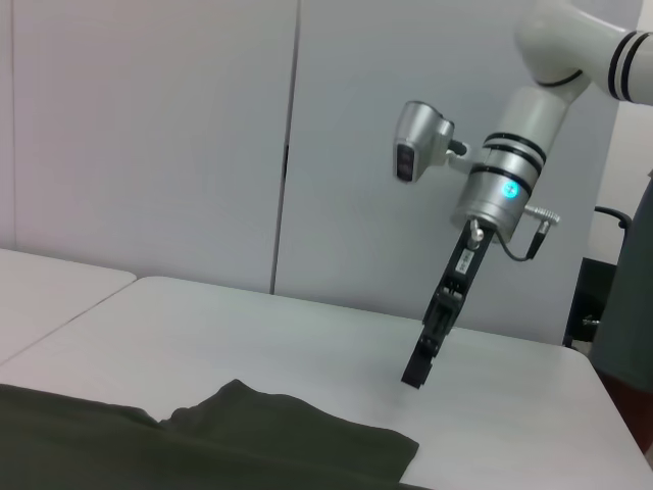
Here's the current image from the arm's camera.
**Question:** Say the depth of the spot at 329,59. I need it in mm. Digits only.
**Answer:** 778

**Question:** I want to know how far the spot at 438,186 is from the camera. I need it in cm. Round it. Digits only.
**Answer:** 80

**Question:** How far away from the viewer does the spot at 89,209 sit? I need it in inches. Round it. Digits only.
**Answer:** 35

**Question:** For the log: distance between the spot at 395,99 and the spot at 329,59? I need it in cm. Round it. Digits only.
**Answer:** 10

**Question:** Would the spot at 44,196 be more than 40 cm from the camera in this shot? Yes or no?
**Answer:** yes

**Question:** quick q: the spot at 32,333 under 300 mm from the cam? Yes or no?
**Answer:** no

